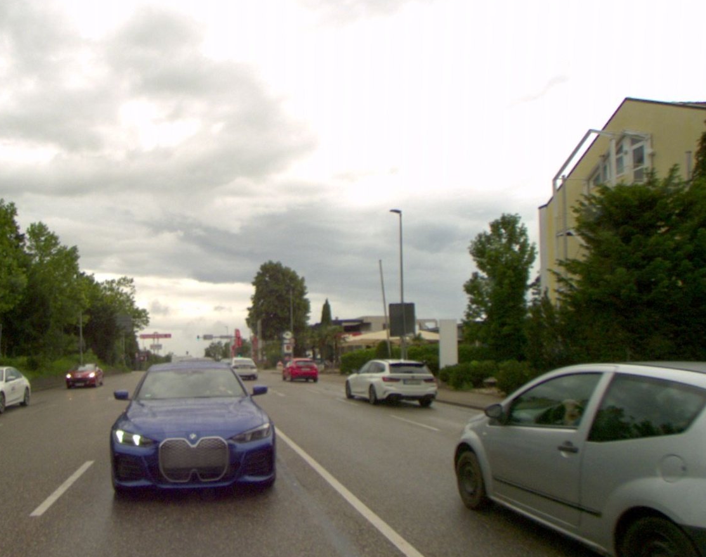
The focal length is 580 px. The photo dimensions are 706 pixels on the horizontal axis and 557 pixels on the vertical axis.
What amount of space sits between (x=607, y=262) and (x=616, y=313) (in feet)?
4.50

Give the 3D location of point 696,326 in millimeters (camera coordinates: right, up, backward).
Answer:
(7706, -1325, -16330)

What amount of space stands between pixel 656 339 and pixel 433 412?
540 cm

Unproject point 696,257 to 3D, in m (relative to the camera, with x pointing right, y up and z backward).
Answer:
(7.57, 0.30, -16.33)

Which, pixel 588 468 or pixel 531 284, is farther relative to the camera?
pixel 531 284

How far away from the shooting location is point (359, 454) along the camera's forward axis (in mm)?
9627

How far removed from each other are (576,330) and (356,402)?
679 centimetres

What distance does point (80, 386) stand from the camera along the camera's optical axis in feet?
95.5

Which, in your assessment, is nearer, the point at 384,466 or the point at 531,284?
the point at 384,466

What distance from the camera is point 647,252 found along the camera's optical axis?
16.8m

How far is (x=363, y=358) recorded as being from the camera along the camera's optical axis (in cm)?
4269

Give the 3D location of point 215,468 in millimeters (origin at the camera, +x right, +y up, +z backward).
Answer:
(-1440, -1971, -5688)

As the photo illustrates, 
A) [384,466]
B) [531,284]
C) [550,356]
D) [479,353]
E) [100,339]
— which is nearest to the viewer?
[384,466]

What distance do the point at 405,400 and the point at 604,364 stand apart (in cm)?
485

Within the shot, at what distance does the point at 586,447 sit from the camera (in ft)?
14.3

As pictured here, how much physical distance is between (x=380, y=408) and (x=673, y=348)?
23.1ft

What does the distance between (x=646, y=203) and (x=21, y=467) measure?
51.4 feet

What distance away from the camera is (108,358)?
61.9 metres

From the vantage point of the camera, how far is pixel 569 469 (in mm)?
4429

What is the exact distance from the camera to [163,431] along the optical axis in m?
5.79

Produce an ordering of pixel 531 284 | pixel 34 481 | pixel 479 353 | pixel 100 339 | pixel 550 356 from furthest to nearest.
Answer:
1. pixel 100 339
2. pixel 531 284
3. pixel 479 353
4. pixel 550 356
5. pixel 34 481

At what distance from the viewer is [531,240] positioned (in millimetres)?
46372

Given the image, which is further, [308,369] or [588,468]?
[308,369]
